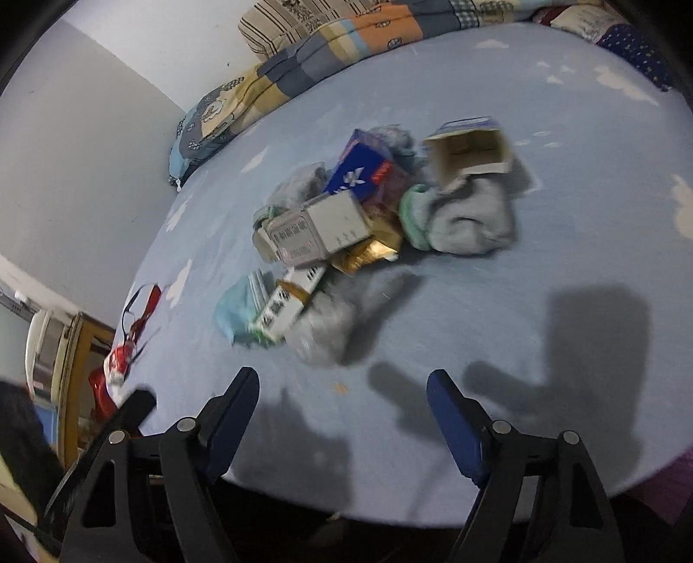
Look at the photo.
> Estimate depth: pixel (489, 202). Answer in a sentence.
It's 13.0 cm away.
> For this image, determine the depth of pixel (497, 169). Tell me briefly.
About 12.4 cm from the camera.
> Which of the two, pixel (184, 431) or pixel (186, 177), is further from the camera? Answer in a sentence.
Pixel (186, 177) is the more distant one.
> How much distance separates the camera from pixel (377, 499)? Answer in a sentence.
The camera is 12.3 cm from pixel (377, 499).
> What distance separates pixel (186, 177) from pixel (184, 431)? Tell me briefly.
Estimated: 110.0 cm.
